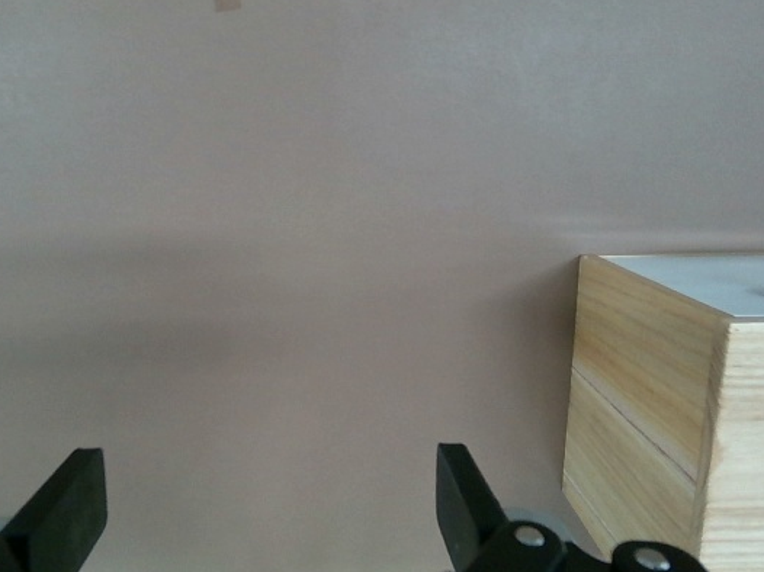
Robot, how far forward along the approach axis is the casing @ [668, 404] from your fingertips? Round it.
22cm forward.
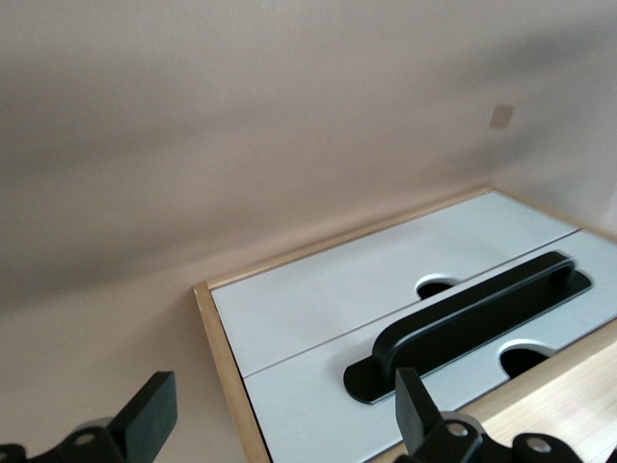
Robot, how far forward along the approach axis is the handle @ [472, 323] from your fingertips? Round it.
10cm forward.
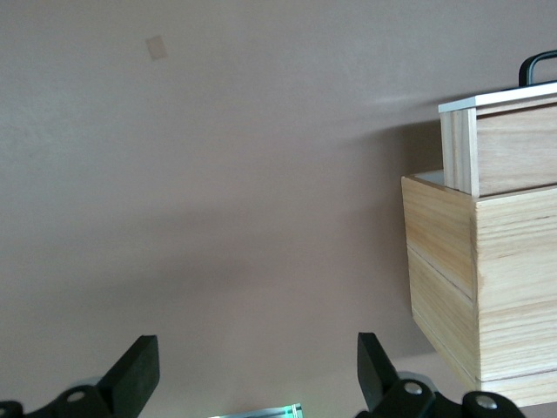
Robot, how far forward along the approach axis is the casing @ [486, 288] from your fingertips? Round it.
18cm forward.
